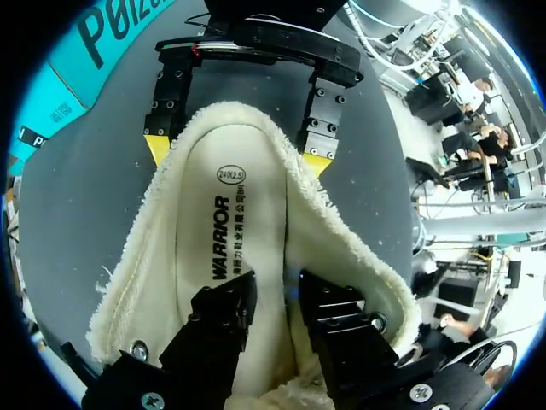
[request] Pixel (304, 98) is further than the insole at (247, 196) by how much? I need it in centimeters.
[reply] 5.1 cm
[request] What's the z-distance of pixel (322, 222) from the camera? I need it in centimeters.
[reply] 8.3 cm
[request] From where the camera stands, is pixel (257, 172) or pixel (327, 288) closer?
[reply] Pixel (327, 288)
[request] From where this photo was taken, how far away is pixel (311, 125)? I need it in centimeters.
[reply] 9.6 cm
[request] Calculate the distance from pixel (257, 172) to pixel (311, 125). I need it in centimeters.
[reply] 4.2 cm
[request] What is the Euclidean distance between pixel (322, 222) and the insole at (247, 196)? I need it in centimeters.
[reply] 4.5 cm
[request] Camera distance of pixel (313, 200)? I need it in centimeters.
[reply] 8.6 cm
[request] Quick one: depth of pixel (233, 88)? I need it in centimeters.
[reply] 13.4 cm
